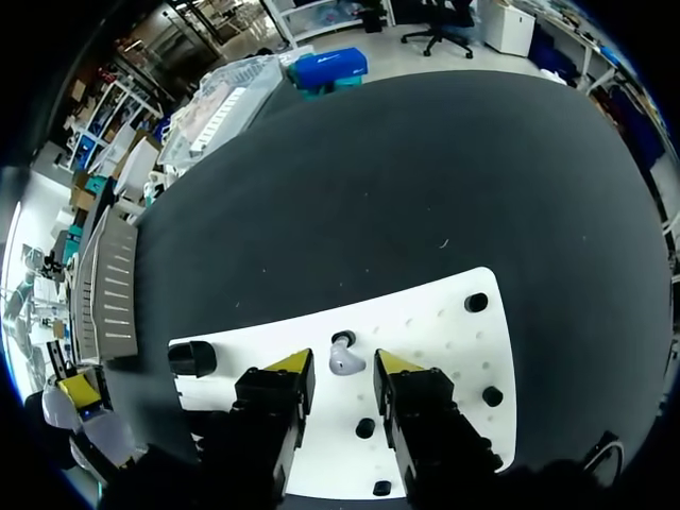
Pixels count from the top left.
Query: camera to point (269, 228) distance pls
In centimetres, please. A rough figure will do. Tell me briefly.
Result: In camera coordinates, point (269, 228) has a depth of 18 centimeters.
Query: Checking: how far is the black peg seen at (347, 336) from my camera right now, in centimetres? A rough figure will do. Use a full sentence.
Result: The black peg seen at (347, 336) has a depth from the camera of 12 centimeters.
Query: As seen in the photo, which lies farther from the camera: the loose earbud seen at (346, 362) or point (529, 223)? Use a full sentence.
Result: When the loose earbud seen at (346, 362) and point (529, 223) are compared by camera distance, the farther is point (529, 223).
Query: Say which is more distant from the camera: point (478, 207) or point (503, 376). Use a full sentence.
Result: Comparing point (478, 207) with point (503, 376), the object at greater depth is point (478, 207).
Query: What's the 3D distance point (478, 207) to the black peg seen at (347, 336), in centimetres? A rough figure will do. Use a full sentence.
Result: The estimated distance from the black peg seen at (347, 336) to point (478, 207) is 12 centimeters.
